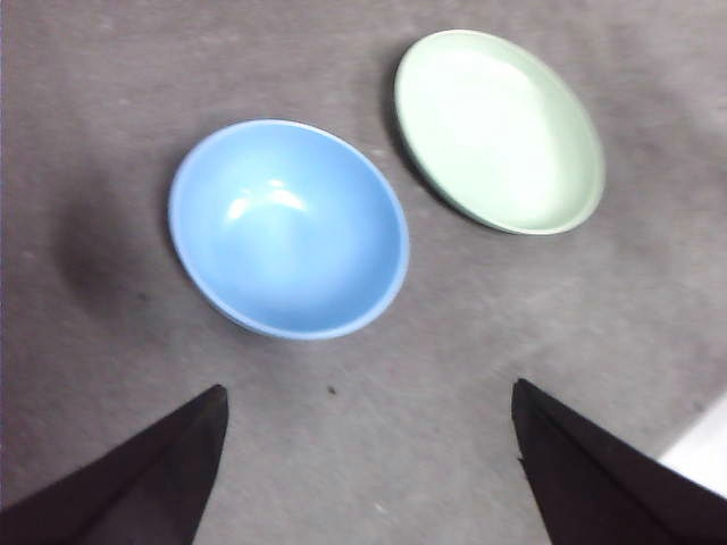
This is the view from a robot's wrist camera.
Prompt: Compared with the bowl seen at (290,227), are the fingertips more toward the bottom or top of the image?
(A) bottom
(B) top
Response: A

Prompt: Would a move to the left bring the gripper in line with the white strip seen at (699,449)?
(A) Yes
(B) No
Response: B

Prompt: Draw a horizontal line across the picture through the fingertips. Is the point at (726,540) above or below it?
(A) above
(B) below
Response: B

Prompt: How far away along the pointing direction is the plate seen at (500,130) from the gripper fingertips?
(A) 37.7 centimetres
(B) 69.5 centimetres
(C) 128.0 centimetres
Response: A

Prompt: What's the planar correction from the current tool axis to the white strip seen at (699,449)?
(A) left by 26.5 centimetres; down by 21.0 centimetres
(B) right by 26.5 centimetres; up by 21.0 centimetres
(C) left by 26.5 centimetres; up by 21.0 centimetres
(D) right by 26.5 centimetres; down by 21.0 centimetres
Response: D

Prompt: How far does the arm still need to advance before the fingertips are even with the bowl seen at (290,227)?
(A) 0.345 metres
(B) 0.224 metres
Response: B

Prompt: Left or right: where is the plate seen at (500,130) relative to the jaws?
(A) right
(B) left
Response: A

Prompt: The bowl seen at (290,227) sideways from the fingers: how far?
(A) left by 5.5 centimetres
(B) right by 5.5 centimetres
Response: A

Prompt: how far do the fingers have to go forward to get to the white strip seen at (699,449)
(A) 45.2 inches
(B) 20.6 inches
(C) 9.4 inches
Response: C

